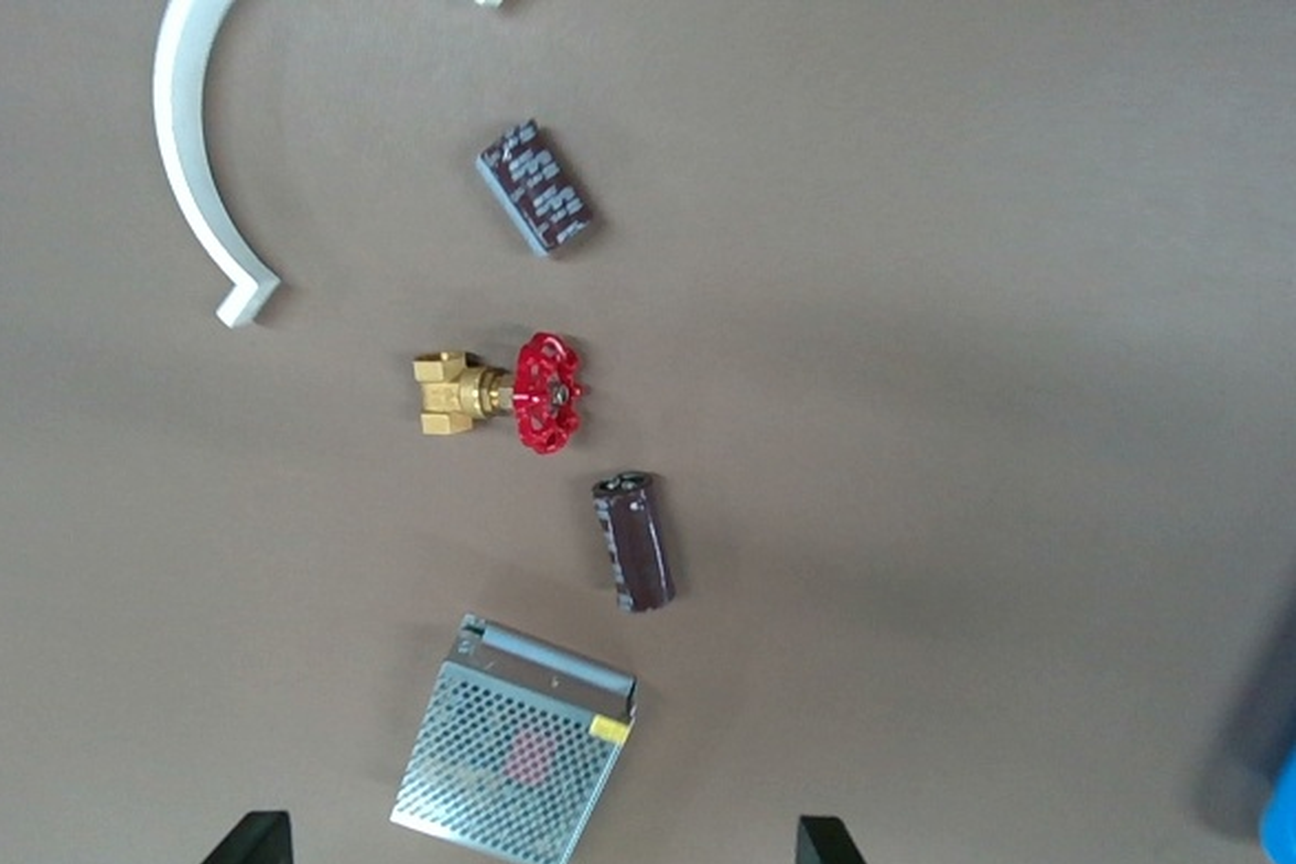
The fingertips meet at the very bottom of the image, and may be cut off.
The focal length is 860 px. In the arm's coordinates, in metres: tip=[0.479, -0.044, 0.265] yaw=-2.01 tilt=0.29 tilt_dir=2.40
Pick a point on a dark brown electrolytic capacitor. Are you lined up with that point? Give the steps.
Dark brown electrolytic capacitor: pixel (627, 508)
Where the gripper would land: (623, 472)
Offset right in the image ~ 0.003 m
Offset up in the image ~ -0.012 m
Image right, in the arm's axes = (cos(yaw), sin(yaw)) = (cos(-2.01), sin(-2.01)) = (-0.425, -0.905)
Image up, in the arm's axes = (-sin(yaw), cos(yaw)) = (0.905, -0.425)
Move = offset right * image right + offset up * image up = 0.003 * (-0.425, -0.905) + (-0.012) * (0.905, -0.425) = (-0.012, 0.002) m
Target = tip + move = (0.479, -0.044) + (-0.012, 0.002) = (0.467, -0.042) m
Length of the move = sqrt((-0.012)**2 + 0.002**2) = 0.012 m
Lined up (within 0.02 m)? 0.012 < 0.02, so yes
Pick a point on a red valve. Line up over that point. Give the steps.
Red valve: pixel (543, 386)
Where the gripper would land: (623, 472)
Offset right in the image ~ -0.031 m
Offset up in the image ~ 0.048 m
Image right, in the arm's axes = (cos(yaw), sin(yaw)) = (cos(-2.01), sin(-2.01)) = (-0.425, -0.905)
Image up, in the arm's axes = (-sin(yaw), cos(yaw)) = (0.905, -0.425)
Move = offset right * image right + offset up * image up = -0.031 * (-0.425, -0.905) + 0.048 * (0.905, -0.425) = (0.057, 0.008) m
Target = tip + move = (0.479, -0.044) + (0.057, 0.008) = (0.536, -0.036) m
Length of the move = sqrt(0.057**2 + 0.008**2) = 0.058 m
Lined up before moving (within 0.02 m)? 0.058 >= 0.02, so no
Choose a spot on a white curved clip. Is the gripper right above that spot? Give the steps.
White curved clip: pixel (181, 111)
Where the gripper would land: (623, 472)
Offset right in the image ~ -0.182 m
Offset up in the image ~ 0.160 m
Image right, in the arm's axes = (cos(yaw), sin(yaw)) = (cos(-2.01), sin(-2.01)) = (-0.425, -0.905)
Image up, in the arm's axes = (-sin(yaw), cos(yaw)) = (0.905, -0.425)
Move = offset right * image right + offset up * image up = -0.182 * (-0.425, -0.905) + 0.160 * (0.905, -0.425) = (0.222, 0.097) m
Target = tip + move = (0.479, -0.044) + (0.222, 0.097) = (0.701, 0.053) m
Length of the move = sqrt(0.222**2 + 0.097**2) = 0.242 m
Lined up (within 0.02 m)? 0.242 >= 0.02, so no
